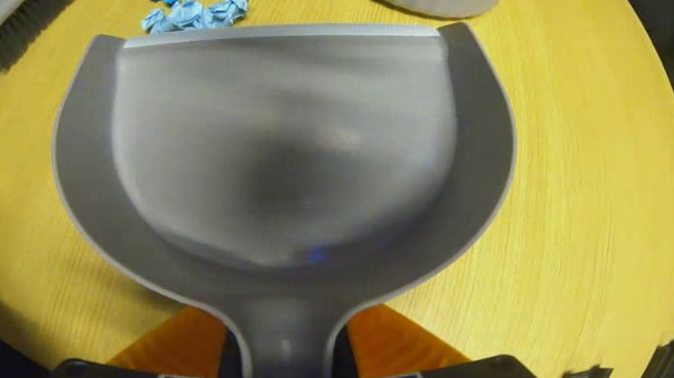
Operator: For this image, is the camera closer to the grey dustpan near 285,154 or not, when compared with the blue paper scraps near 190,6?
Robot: Yes
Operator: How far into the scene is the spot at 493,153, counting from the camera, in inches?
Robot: About 5.7 inches.
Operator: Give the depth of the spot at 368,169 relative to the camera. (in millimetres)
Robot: Estimated at 166 millimetres.
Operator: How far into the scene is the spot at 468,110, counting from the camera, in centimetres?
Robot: Looks like 16.2 centimetres.
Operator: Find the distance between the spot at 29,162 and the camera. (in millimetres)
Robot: Around 179 millimetres.
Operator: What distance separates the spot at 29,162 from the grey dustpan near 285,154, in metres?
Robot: My estimate is 0.189 metres.
